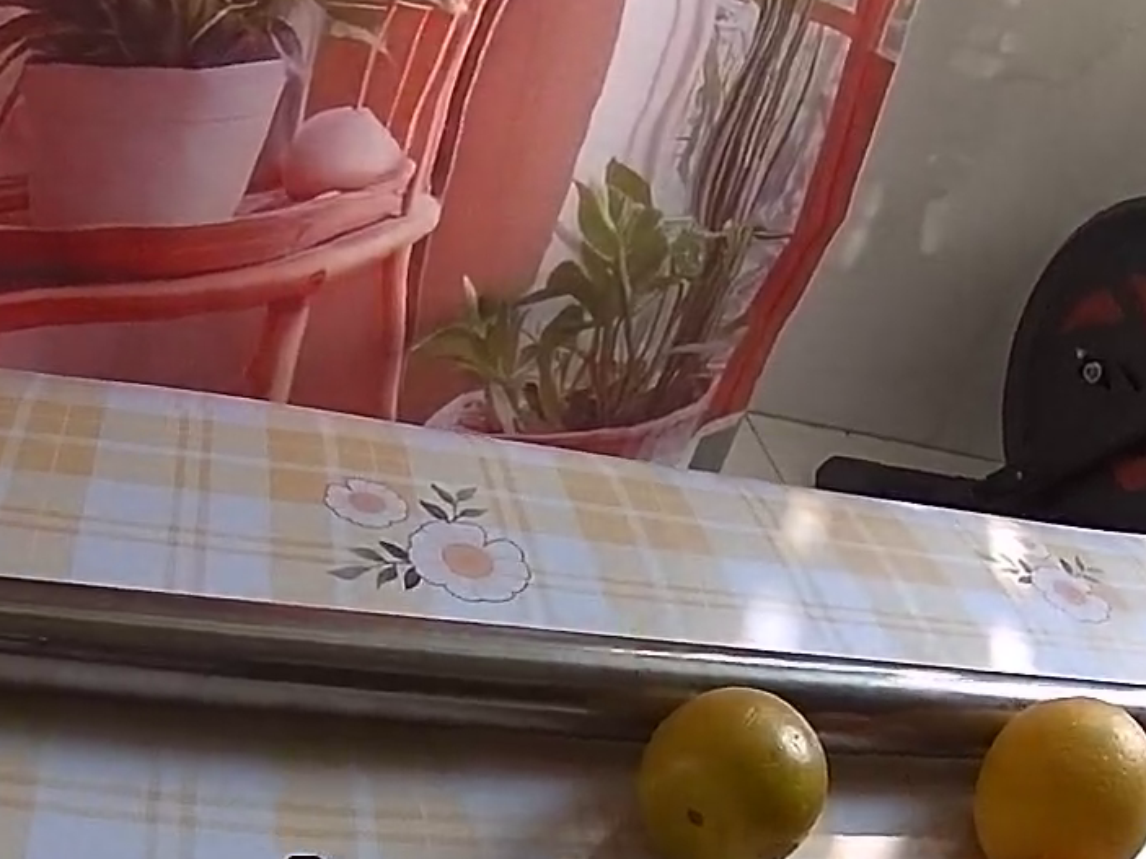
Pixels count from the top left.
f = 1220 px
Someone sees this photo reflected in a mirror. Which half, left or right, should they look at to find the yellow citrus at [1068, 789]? Left
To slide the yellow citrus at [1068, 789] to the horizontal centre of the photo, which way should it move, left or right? Left
